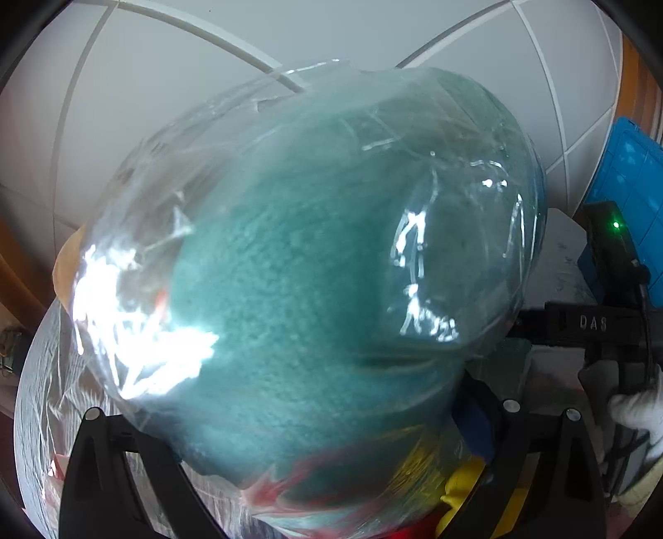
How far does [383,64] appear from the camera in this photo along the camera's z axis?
0.871 feet

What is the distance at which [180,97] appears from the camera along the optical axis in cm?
24.2

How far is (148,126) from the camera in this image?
0.26 m

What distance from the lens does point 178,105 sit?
0.25 metres

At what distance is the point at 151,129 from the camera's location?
26.2 centimetres
